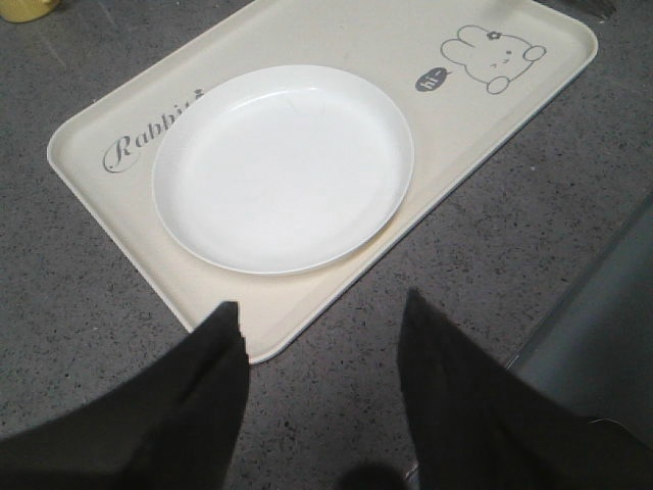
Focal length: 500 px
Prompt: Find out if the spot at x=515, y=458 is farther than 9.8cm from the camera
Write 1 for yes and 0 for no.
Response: 0

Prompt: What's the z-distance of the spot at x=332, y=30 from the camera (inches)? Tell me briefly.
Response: From where the picture was taken, the spot at x=332, y=30 is about 18in away.

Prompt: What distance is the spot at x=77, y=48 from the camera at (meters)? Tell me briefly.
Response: The distance from the camera to the spot at x=77, y=48 is 0.48m.

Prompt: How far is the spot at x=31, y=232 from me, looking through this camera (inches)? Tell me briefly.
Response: From where the picture was taken, the spot at x=31, y=232 is about 14in away.

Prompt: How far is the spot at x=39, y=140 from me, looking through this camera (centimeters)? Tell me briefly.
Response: The spot at x=39, y=140 lies at roughly 42cm from the camera.

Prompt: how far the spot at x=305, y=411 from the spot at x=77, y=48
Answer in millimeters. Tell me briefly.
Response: Measured in 3D, the distance from the spot at x=305, y=411 to the spot at x=77, y=48 is 407mm.

